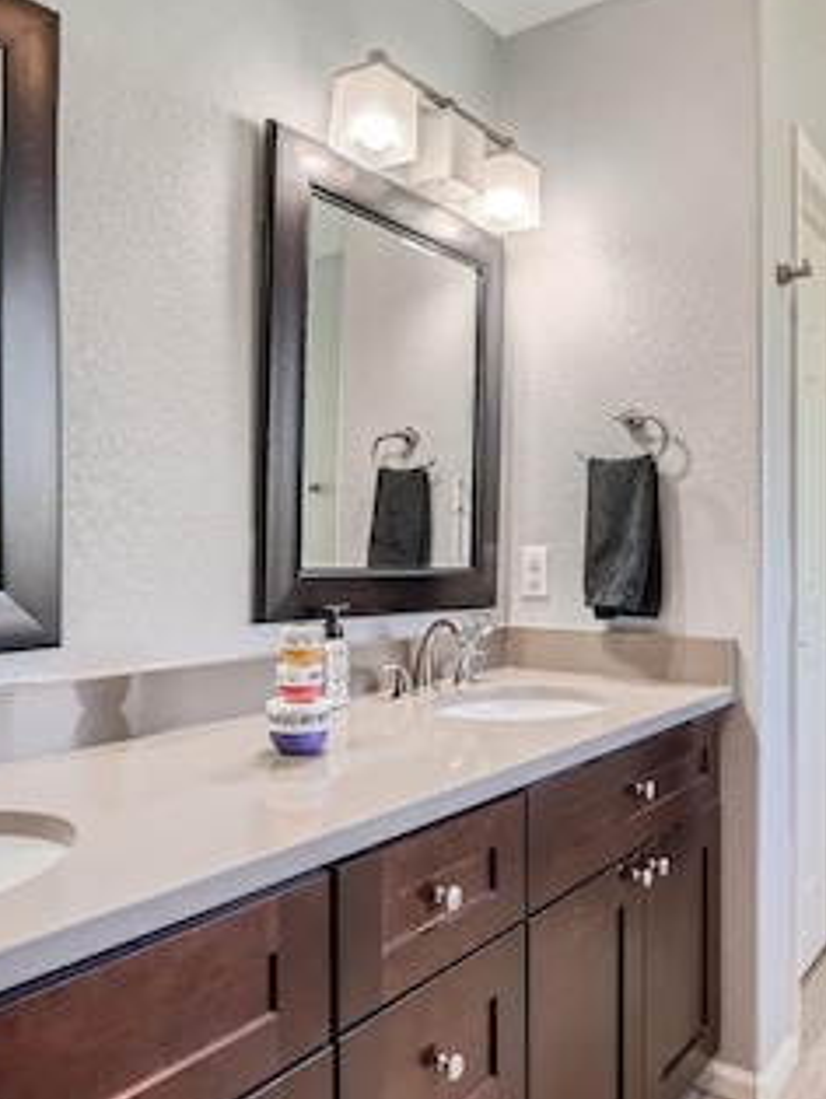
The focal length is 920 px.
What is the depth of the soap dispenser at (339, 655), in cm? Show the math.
Opposite edges: (336, 604), (339, 708)
True size ≈ 17.6 cm
Size in pixels = sqrt((339 - 336)^2 + (708 - 604)^2) = 104 px
Distance from the camera = focal length * true size / size in pixels = 920 * 17.6 / 104 = 155.7 cm
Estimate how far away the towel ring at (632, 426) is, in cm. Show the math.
Opposite edges: (576, 451), (666, 453)
True size ≈ 20.1 cm
Size in pixels = sqrt((666 - 576)^2 + (453 - 451)^2) = 90 px
Distance from the camera = focal length * true size / size in pixels = 920 * 20.1 / 90 = 205.5 cm
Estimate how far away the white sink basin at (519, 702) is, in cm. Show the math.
Opposite edges: (438, 705), (602, 704)
True size ≈ 33.7 cm
Size in pixels = sqrt((602 - 438)^2 + (705 - 704)^2) = 164 px
Distance from the camera = focal length * true size / size in pixels = 920 * 33.7 / 164 = 189.0 cm
